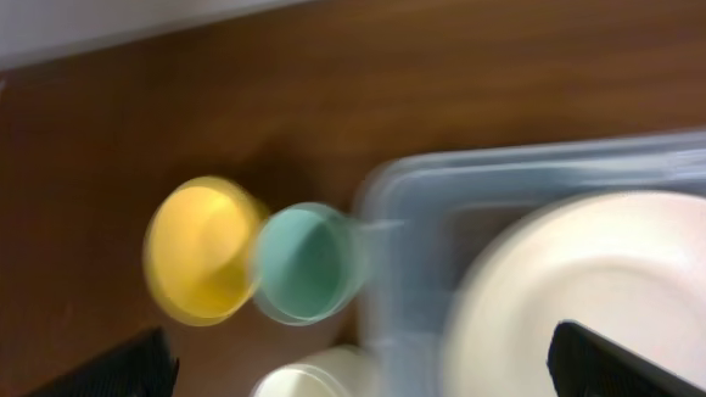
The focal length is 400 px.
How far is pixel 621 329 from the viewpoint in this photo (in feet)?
0.79

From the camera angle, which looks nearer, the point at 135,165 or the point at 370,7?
the point at 370,7

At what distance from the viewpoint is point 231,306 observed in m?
0.35

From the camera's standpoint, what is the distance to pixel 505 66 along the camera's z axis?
30.5 cm

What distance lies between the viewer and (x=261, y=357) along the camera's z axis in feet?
1.22

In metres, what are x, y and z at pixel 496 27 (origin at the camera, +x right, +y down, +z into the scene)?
(0.113, -0.135, 0.310)

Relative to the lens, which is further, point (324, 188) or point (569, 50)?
point (324, 188)

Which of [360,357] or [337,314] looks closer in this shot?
[360,357]

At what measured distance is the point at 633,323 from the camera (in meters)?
0.24

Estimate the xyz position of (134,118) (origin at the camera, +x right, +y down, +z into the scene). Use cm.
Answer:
(-24.5, -9.0, 45.2)

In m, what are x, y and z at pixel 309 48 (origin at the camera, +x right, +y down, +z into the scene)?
(-0.040, -0.140, 0.373)

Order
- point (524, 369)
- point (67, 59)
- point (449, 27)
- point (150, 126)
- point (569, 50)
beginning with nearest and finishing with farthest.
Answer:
point (524, 369), point (569, 50), point (449, 27), point (150, 126), point (67, 59)

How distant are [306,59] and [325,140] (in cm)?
8.2

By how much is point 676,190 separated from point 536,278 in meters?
0.09

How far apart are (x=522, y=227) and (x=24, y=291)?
0.59 meters

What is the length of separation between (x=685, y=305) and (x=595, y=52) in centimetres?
18.1

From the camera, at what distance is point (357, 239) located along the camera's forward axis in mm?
323

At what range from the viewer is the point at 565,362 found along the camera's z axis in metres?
0.09

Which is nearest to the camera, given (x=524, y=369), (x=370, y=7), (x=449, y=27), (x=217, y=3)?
(x=524, y=369)

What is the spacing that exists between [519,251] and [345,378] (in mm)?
141

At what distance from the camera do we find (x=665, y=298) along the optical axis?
0.23 meters

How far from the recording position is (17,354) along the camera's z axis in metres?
0.50

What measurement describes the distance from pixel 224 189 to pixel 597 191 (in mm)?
297
